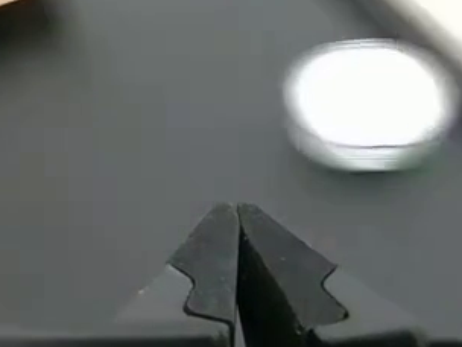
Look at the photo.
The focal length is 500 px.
Side to side, the width of the cream-topped can located at (x=371, y=105) is about 11.4cm.
